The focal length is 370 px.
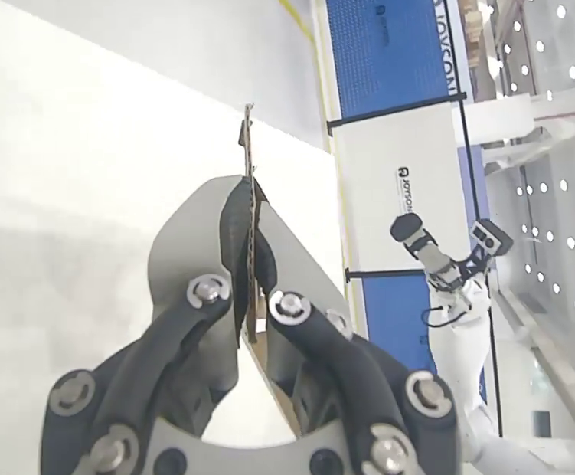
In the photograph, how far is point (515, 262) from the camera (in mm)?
6726

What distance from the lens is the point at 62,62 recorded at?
0.251 meters

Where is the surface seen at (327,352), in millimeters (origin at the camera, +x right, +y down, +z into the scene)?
(8, 24, 81)

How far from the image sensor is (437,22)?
308.7cm

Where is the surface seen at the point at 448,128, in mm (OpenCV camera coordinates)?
(1365, -925, 3142)

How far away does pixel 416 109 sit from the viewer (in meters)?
3.215

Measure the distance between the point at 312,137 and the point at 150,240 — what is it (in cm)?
279.5

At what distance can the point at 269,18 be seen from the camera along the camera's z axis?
2316 mm

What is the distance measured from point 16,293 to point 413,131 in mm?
3425

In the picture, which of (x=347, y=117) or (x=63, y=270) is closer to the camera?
(x=63, y=270)

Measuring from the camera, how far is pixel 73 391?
0.072m

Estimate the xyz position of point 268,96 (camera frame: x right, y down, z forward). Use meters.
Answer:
(-0.116, -0.870, 2.213)

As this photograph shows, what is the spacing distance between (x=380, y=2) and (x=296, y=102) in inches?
58.34

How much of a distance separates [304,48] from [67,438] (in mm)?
3353

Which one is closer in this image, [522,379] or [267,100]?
[267,100]

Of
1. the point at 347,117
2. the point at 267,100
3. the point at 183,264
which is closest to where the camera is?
the point at 183,264

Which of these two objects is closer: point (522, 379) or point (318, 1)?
point (318, 1)

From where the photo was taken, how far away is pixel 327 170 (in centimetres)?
96.6

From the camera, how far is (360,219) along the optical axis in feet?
11.475

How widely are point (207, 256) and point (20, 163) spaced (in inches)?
7.87

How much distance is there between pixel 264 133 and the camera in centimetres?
60.3

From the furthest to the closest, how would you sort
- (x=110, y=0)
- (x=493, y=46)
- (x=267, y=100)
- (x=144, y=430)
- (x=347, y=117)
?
(x=493, y=46)
(x=347, y=117)
(x=267, y=100)
(x=110, y=0)
(x=144, y=430)

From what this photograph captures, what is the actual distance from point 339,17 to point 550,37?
337.6 cm
